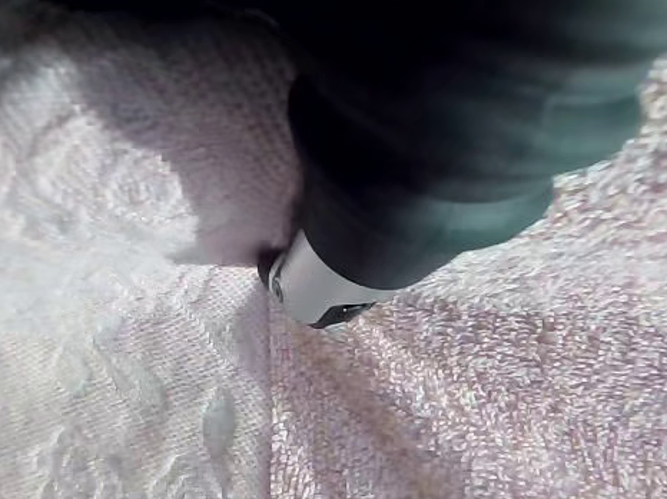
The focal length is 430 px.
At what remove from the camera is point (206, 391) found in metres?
0.137

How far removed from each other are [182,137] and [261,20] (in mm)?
30

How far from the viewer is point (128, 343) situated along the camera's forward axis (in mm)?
136

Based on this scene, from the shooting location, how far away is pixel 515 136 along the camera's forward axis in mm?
60

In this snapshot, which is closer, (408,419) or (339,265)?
(339,265)

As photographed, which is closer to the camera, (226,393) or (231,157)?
(231,157)

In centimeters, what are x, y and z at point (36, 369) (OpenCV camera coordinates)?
(-9.7, 3.9, 13.7)

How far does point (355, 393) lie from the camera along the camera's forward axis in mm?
127

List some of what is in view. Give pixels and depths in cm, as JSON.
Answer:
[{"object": "dark cover", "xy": [434, 132], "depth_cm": 6.1}]

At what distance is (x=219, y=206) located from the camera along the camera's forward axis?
106 mm

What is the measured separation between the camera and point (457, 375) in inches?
4.70

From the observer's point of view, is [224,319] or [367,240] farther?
[224,319]

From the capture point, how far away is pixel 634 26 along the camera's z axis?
0.050 metres

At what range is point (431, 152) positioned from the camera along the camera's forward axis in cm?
6.3

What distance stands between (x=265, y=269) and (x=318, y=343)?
0.027 m

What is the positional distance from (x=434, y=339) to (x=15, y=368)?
0.133 m

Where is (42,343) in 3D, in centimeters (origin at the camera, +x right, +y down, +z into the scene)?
(-9.4, 3.1, 13.6)
